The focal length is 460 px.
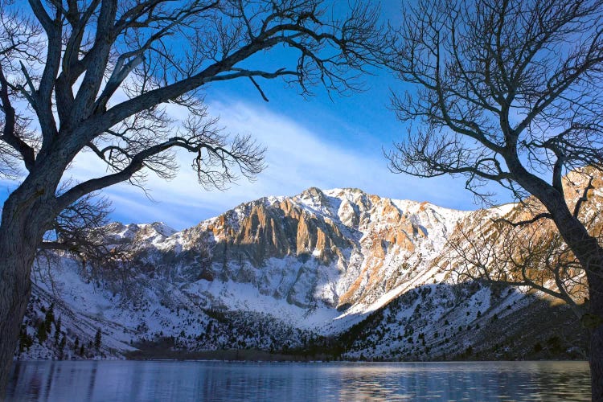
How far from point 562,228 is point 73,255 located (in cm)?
1229

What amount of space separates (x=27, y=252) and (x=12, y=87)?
11.6ft

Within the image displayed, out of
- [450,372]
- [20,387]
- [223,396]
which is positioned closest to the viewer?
[223,396]

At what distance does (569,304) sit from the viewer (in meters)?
7.50

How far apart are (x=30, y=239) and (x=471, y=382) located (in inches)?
1890

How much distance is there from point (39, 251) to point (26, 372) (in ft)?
221

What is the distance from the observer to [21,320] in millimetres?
6637

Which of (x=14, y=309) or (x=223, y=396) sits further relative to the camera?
(x=223, y=396)

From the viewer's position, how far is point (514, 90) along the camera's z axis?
28.0 ft

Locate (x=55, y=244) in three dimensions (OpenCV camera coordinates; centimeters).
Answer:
(-586, 102, 1088)

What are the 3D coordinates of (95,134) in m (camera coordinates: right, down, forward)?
(-3.36, -1.08, 7.45)

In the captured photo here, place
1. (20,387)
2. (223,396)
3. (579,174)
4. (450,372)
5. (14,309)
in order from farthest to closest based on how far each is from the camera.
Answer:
(450,372) > (20,387) > (223,396) > (579,174) > (14,309)

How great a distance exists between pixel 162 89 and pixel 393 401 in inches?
986

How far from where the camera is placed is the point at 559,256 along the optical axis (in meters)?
7.30

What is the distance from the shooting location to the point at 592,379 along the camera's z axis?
7.62 meters

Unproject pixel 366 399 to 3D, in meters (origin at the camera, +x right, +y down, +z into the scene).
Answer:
(4.14, 12.67, 29.23)

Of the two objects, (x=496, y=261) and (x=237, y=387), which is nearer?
(x=496, y=261)

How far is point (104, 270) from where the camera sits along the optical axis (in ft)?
42.9

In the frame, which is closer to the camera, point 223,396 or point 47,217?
point 47,217

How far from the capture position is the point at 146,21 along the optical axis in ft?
28.4

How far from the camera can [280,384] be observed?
51.6 metres

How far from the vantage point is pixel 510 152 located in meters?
8.69

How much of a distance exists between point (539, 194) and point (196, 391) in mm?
38355
